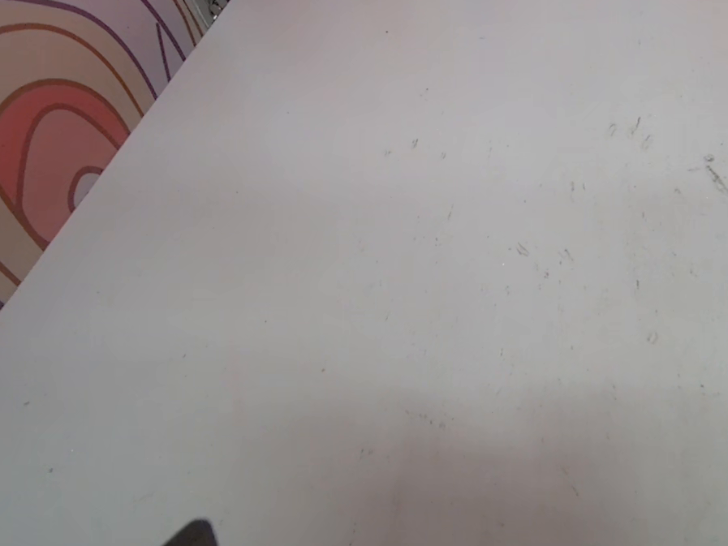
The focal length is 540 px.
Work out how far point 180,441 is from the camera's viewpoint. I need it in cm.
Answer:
21.3
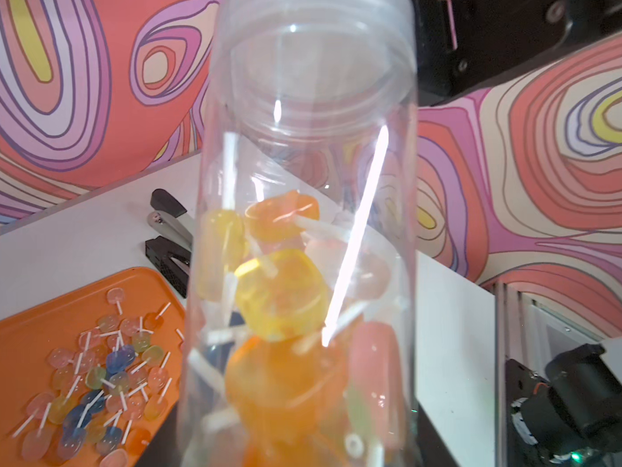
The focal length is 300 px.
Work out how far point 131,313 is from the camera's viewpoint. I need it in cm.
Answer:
36.9
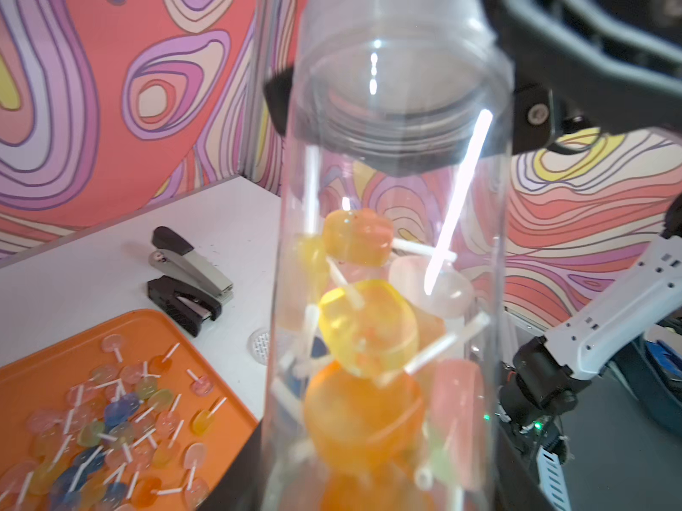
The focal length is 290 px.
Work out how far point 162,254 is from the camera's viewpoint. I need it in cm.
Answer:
49.7
